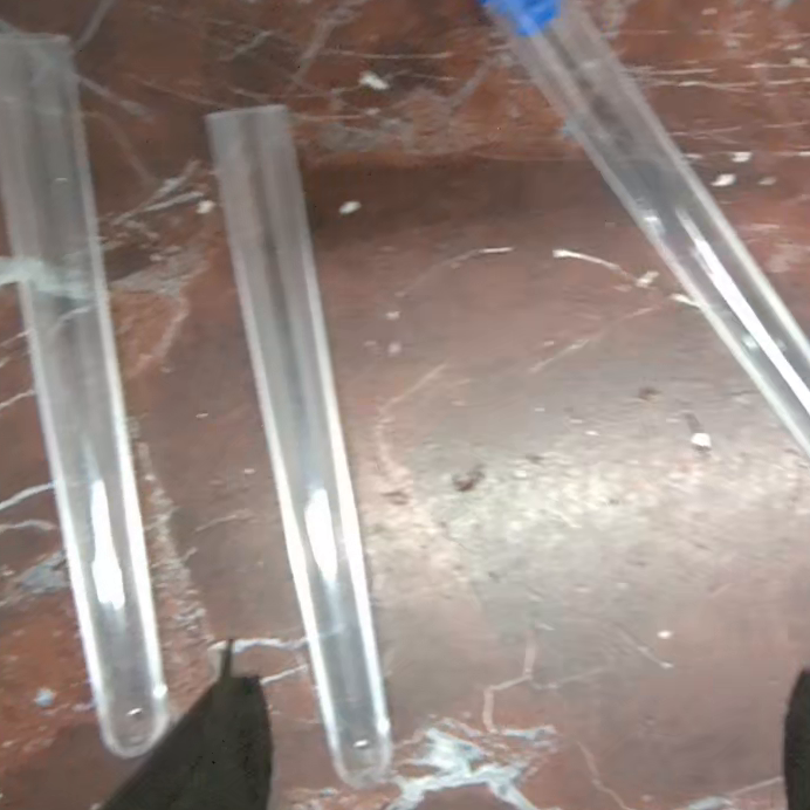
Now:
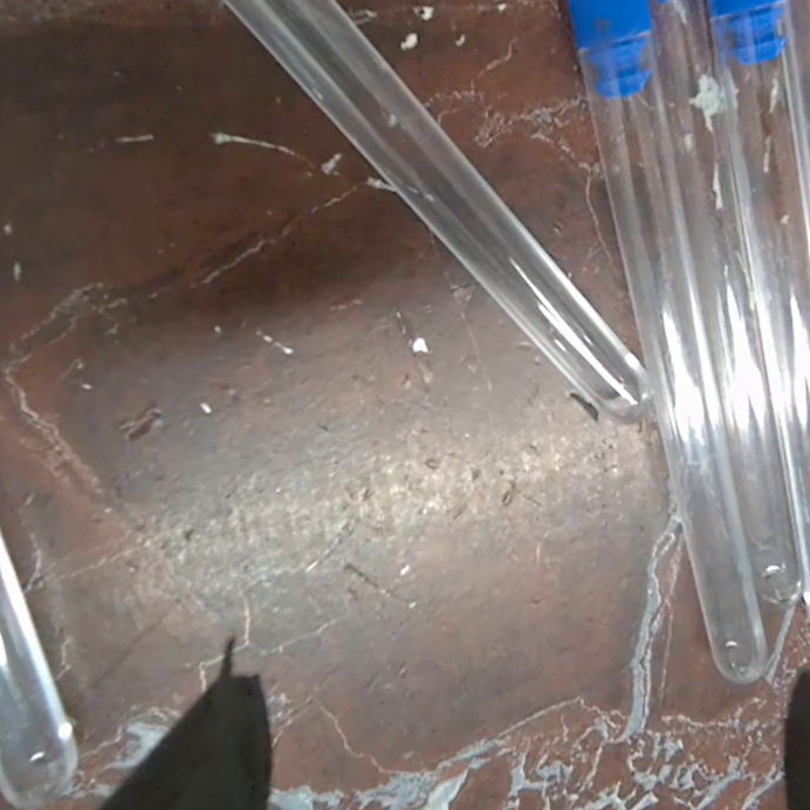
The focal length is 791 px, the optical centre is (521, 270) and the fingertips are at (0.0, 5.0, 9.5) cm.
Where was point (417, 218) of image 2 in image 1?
[713, 331]
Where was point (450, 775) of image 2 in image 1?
out of view
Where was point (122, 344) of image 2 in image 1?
[464, 415]
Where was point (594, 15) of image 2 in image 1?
out of view
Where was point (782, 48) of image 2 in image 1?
out of view
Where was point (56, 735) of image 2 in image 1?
[376, 728]
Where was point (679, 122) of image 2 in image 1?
out of view
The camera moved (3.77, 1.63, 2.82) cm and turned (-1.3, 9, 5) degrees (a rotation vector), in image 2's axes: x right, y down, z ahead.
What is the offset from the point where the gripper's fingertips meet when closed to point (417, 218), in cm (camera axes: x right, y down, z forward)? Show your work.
Match in image 1: (713, 331)
Lens distortion: small
Without the rotation = (713, 331) rotated by (1.3, -9, -5) degrees = (589, 300)
Shift in x = 589 - 417 = 172 px
Pixels from centre = 589 - 521 = 68 px
Depth = (focal length · move right - pixels from centre · move ahead) / shift = (791 · 3.77 - 68 · 2.82) / 172 = (2982.07 - 191.76) / 172 = 2790.31 / 172 = 16.2 cm
Right of the camera = (x - centre x) · depth / focal length = (417 - 521) · 16.2 / 791 = -2.1 cm
Down from the camera = (y - centre y) · depth / focal length = (218 - 270) · 16.2 / 791 = -1.1 cm
Offset = (right, down, depth) - fingertips = (-2.1, -1.1, 16.2) - (0.0, 5.0, 9.5) = (-2.1, -6.1, 6.7) cm
Between the fingers? no
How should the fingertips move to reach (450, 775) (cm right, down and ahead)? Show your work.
Match in image 1: out of view, so can't triangulate
Depth by eye ≈ 19.0 cm
Right of the camera ≈ -1.7 cm
Down from the camera ≈ 11.4 cm
Offset = (right, down, depth) - fingertips = (-1.7, 11.4, 19.0) - (0.0, 5.0, 9.5) = (-1.7, 6.4, 9.5) cm
Between the fingers? no
